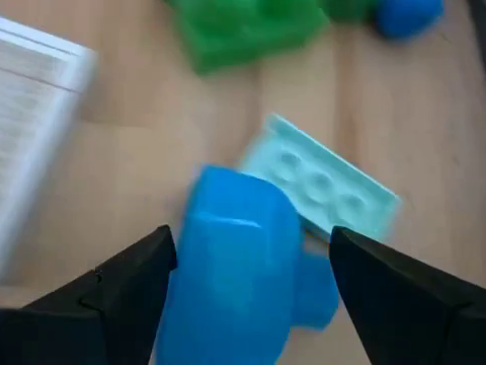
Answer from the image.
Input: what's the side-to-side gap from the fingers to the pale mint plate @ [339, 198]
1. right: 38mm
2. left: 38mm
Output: 1
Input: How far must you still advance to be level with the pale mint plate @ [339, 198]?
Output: 25mm
